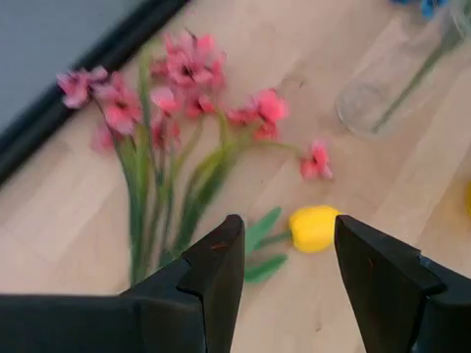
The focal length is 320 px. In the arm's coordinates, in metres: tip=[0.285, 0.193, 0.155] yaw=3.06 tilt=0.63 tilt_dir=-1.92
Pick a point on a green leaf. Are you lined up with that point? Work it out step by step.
Green leaf: at (258, 273)
Going straight down, the gripper lands at: (240, 252)
Gap right in the picture ≈ 0.015 m
Gap up in the picture ≈ -0.017 m
Picture right, in the arm's axes = (cos(yaw), sin(yaw)) = (cos(3.06), sin(3.06)) = (-0.997, 0.082)
Picture up, in the arm's axes = (-sin(yaw), cos(yaw)) = (-0.082, -0.997)
Move = gap right × picture right + gap up × picture up = 0.015 × (-0.997, 0.082) + (-0.017) × (-0.082, -0.997) = (-0.014, 0.018) m
Target = tip + move = (0.285, 0.193) + (-0.014, 0.018) = (0.271, 0.211) m
Distance to move = √((-0.014)² + 0.018²) = 0.023 m
Lined up (within 0.02 m)? 0.023 ≥ 0.02, so no
